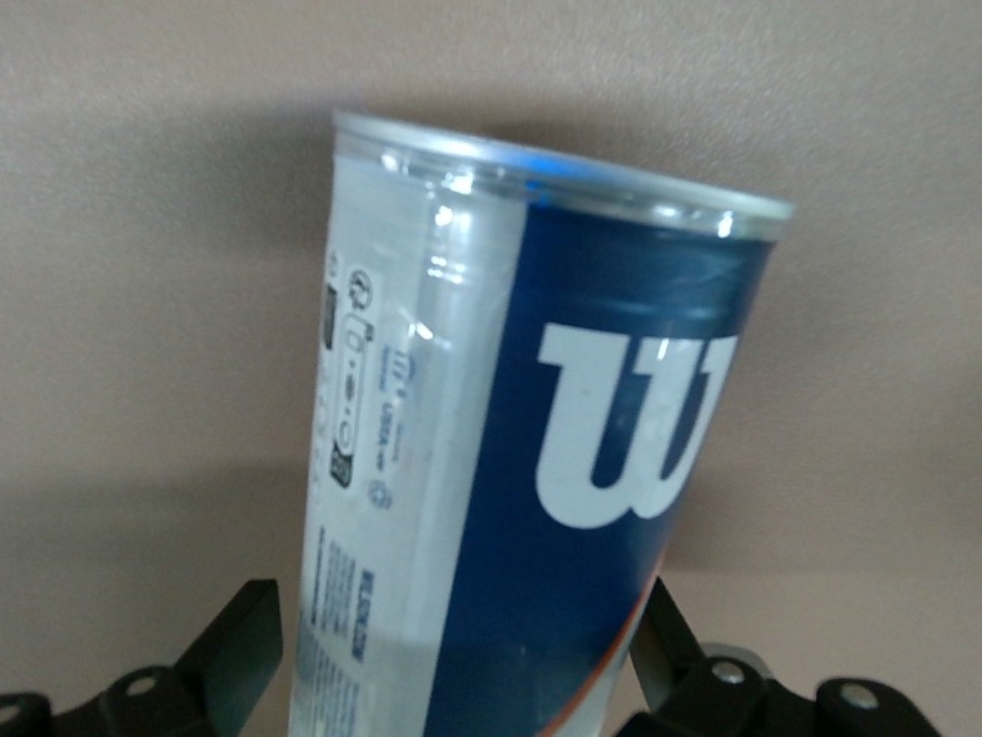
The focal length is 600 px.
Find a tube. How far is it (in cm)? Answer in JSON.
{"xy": [454, 647], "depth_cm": 10.2}
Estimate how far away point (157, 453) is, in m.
0.17
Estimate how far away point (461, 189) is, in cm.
8.2
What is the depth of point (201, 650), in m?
0.12
